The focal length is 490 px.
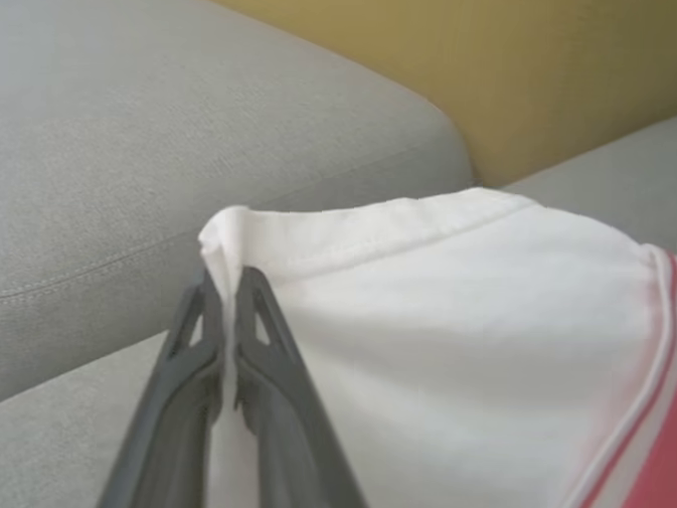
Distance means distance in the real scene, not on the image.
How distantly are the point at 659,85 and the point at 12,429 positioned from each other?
27.06 inches

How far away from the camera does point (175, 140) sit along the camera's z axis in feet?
1.435

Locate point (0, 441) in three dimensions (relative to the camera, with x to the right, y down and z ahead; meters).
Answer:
(-0.161, 0.092, 0.208)

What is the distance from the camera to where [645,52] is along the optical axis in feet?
1.779

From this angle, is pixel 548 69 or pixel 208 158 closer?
pixel 208 158

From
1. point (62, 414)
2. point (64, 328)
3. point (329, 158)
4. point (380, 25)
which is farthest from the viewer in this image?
point (380, 25)

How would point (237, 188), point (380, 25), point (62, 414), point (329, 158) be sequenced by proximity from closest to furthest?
point (62, 414), point (237, 188), point (329, 158), point (380, 25)

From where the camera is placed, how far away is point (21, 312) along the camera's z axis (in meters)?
0.323

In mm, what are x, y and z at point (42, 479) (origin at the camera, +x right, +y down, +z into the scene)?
(-126, 99, 192)

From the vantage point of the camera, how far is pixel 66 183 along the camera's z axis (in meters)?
0.384

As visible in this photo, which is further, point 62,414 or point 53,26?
point 53,26

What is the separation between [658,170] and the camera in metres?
0.420

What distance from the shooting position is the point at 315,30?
0.760 meters

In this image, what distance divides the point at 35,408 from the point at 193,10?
0.756m

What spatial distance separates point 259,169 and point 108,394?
252mm

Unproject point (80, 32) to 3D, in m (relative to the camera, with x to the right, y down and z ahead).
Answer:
(-0.384, -0.339, 0.671)

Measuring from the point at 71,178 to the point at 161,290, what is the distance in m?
0.130

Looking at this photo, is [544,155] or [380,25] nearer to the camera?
[544,155]

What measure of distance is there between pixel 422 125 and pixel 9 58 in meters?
0.555

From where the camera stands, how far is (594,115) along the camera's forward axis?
1.853 ft

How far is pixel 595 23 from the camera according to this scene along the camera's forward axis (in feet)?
1.627

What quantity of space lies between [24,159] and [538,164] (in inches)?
21.05

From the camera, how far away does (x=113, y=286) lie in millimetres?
354
